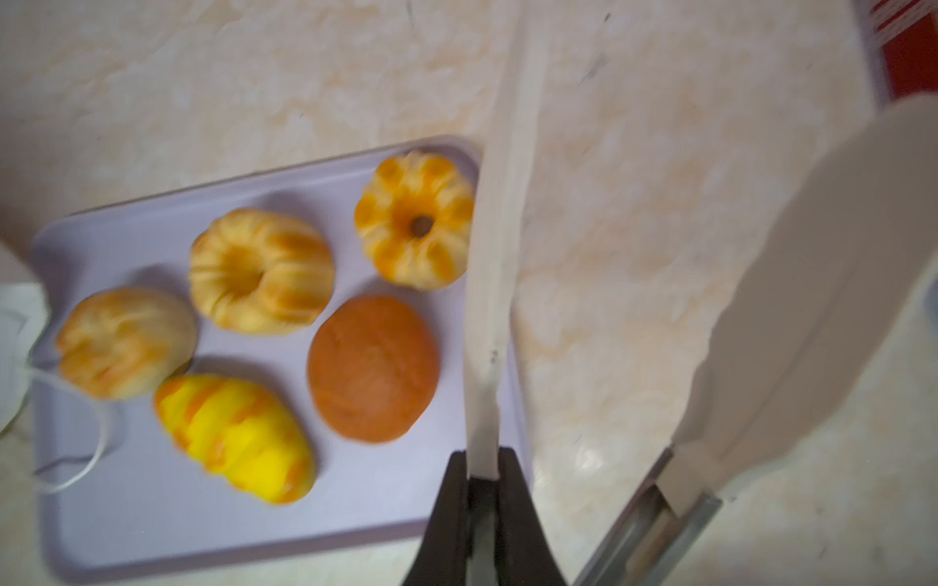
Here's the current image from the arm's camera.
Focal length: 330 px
Need the yellow loaf's length. Reply in plain English. It's about 4.9 inches long.
